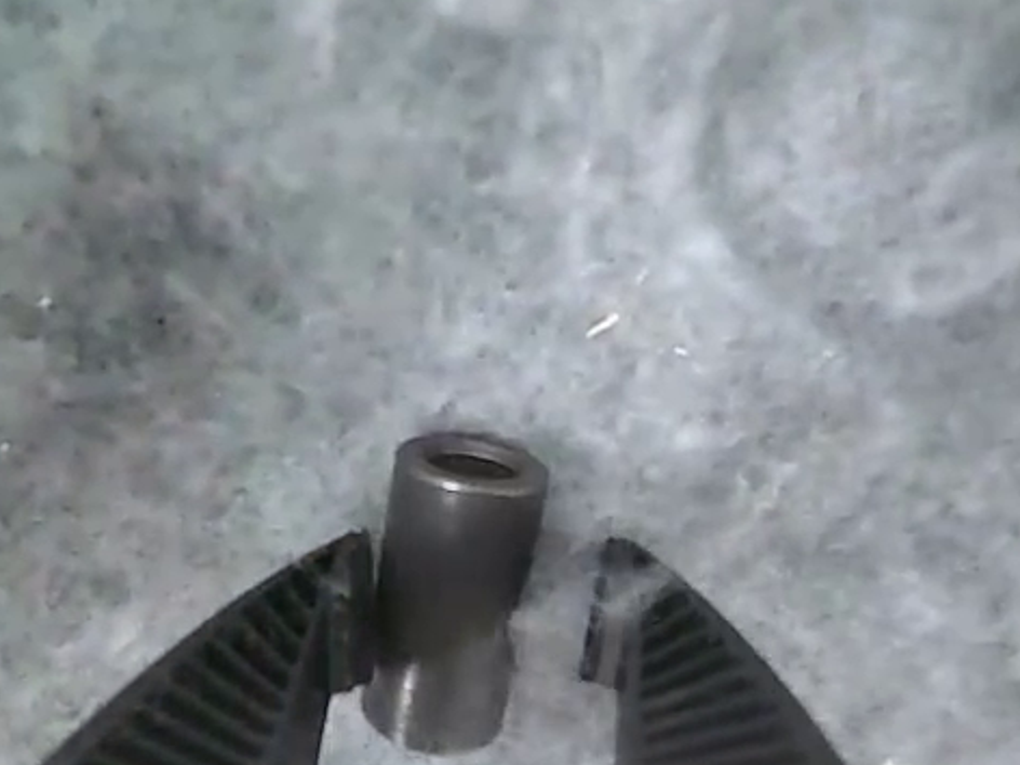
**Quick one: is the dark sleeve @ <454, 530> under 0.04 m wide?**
yes

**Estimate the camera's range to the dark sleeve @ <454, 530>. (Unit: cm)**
11

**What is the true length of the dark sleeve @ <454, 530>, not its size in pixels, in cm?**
4

